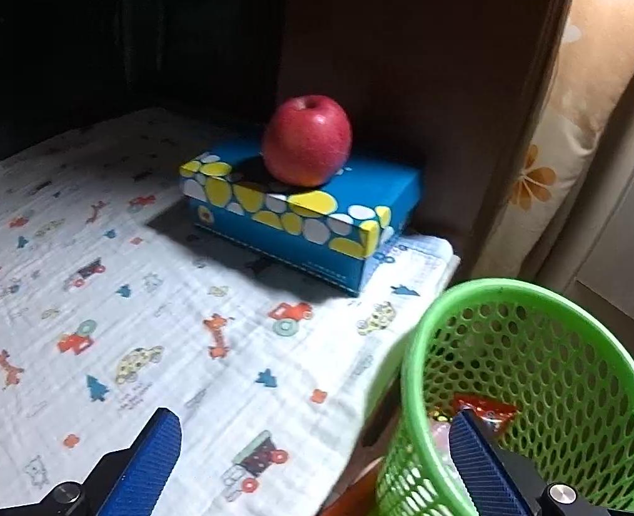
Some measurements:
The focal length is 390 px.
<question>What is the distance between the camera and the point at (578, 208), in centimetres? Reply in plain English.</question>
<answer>Its depth is about 69.5 cm.</answer>
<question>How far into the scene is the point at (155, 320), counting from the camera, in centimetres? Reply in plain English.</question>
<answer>Close to 33.5 cm.</answer>
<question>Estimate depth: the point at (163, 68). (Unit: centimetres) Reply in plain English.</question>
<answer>Its depth is about 75.9 cm.</answer>
